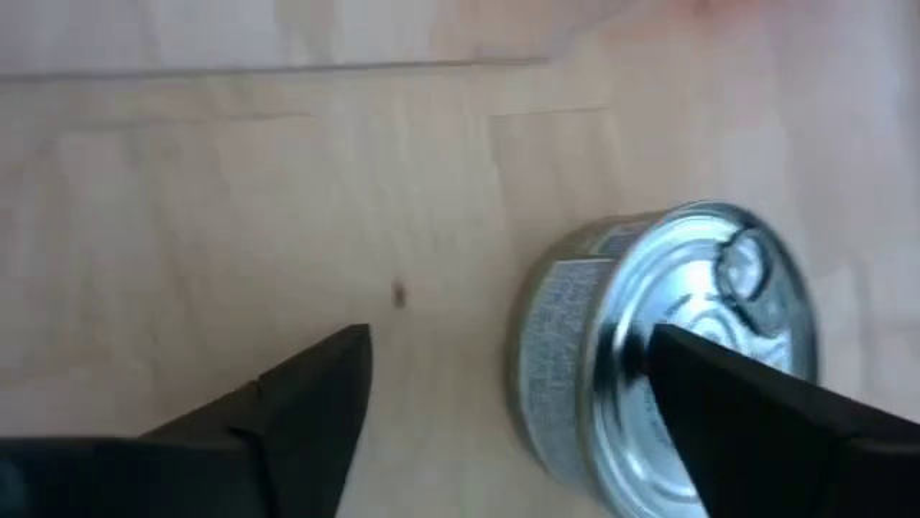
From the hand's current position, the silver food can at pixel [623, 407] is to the right.
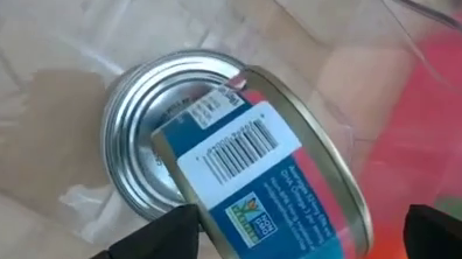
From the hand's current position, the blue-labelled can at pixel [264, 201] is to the left.
